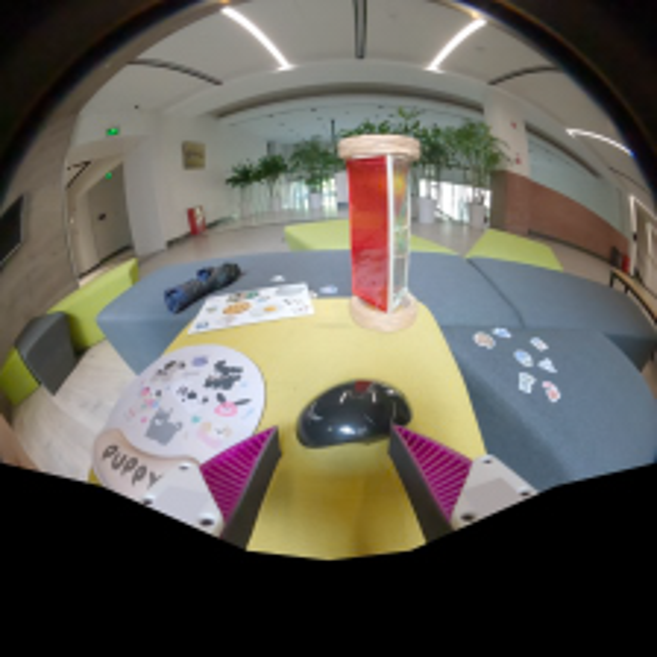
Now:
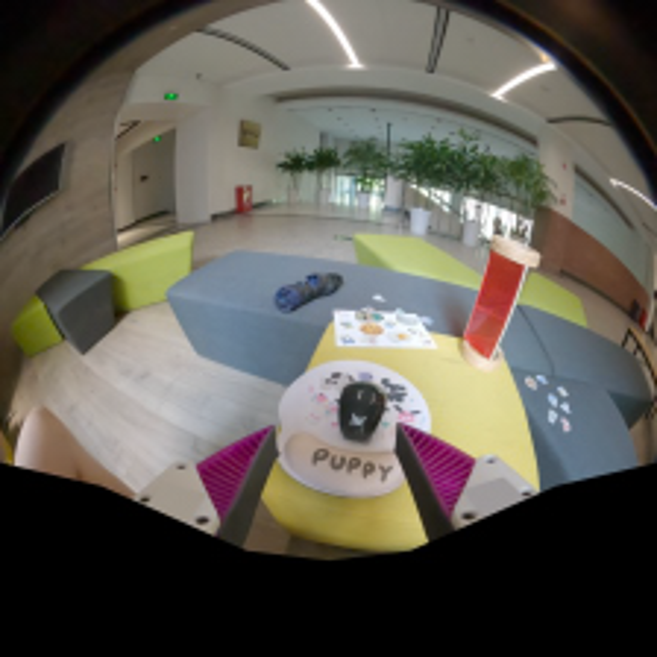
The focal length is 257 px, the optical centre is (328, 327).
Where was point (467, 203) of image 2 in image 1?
[421, 183]
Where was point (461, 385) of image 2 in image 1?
[337, 357]
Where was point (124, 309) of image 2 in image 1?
[83, 346]
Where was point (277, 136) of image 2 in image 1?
[222, 152]
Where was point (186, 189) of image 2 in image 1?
[139, 220]
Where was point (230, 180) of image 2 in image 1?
[180, 204]
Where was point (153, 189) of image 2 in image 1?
[112, 226]
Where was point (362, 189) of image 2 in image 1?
[314, 189]
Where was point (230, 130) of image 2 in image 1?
[174, 154]
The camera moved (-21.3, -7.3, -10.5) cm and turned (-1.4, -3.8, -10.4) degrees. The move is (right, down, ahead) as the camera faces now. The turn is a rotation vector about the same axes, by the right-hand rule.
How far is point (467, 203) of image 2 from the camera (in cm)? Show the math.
In image 1: (421, 183)
Lens distortion: too large to triangulate
Depth by eye ≈ 388.7 cm
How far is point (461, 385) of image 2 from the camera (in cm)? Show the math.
In image 1: (337, 357)
Lens distortion: too large to triangulate
Depth by eye ≈ 40.7 cm
